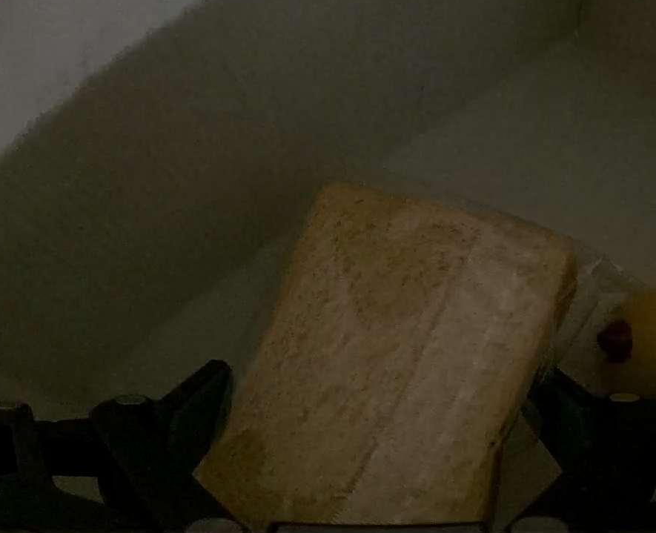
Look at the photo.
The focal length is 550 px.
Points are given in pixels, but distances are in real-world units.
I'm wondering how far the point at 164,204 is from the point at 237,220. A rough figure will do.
They're about 3 centimeters apart.
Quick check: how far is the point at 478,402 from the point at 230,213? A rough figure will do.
I get 12 centimeters.
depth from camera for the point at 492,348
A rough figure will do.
Estimated at 11 centimeters.
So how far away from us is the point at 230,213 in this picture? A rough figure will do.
Estimated at 19 centimeters.
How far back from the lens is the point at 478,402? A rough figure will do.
Approximately 10 centimeters.
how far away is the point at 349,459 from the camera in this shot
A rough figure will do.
Estimated at 10 centimeters.
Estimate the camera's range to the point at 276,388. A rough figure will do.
11 centimeters, roughly.
